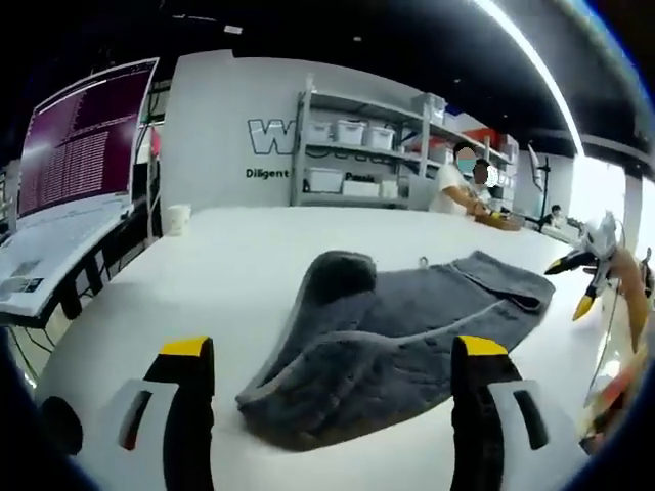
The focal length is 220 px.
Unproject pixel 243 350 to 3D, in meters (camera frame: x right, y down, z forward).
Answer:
(-0.091, 0.107, 0.190)

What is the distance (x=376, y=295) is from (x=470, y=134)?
472.9 cm

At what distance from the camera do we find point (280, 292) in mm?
309

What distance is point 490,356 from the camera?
0.069 m

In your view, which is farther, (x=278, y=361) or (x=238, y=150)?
(x=238, y=150)

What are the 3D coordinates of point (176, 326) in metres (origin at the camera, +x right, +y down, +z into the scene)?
(-0.185, 0.097, 0.197)

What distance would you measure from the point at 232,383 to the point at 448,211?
1698mm

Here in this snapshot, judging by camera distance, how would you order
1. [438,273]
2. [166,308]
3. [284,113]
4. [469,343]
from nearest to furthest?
[469,343], [166,308], [438,273], [284,113]

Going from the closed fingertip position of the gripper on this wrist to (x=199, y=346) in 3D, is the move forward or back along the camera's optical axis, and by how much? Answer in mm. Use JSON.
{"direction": "back", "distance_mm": 47}

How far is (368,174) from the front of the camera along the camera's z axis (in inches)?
115.19

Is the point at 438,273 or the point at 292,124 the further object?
the point at 292,124

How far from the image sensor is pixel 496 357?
0.067 m

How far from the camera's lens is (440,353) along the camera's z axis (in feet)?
0.604

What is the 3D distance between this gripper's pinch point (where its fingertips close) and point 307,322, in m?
0.112

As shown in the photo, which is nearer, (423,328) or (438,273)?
(423,328)

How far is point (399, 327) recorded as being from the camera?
0.230 m

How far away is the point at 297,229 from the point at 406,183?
101.48 inches

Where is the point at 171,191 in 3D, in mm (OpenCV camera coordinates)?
(-1888, -635, 1987)

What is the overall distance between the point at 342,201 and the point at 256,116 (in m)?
1.528

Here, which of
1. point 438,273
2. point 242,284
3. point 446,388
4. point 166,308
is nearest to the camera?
point 446,388

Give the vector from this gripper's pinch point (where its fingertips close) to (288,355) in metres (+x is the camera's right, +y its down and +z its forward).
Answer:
(-0.038, 0.052, 0.058)

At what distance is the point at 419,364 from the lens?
0.172 m

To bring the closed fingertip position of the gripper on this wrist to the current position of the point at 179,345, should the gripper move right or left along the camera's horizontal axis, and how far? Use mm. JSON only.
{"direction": "left", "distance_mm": 68}

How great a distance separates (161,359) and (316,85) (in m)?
3.117

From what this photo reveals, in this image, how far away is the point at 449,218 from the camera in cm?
118.4

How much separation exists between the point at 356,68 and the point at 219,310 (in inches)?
133.07

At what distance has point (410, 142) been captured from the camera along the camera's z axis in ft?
9.490
